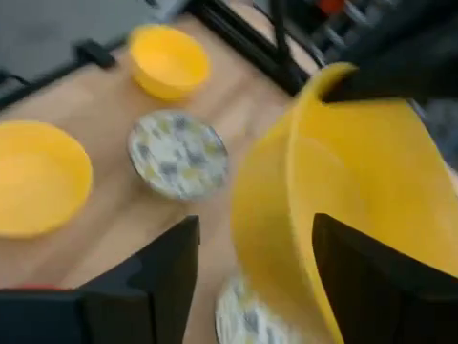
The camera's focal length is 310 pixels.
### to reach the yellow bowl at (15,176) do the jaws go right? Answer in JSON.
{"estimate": false}

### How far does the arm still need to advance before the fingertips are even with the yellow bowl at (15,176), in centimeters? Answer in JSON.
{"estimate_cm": 20.5}

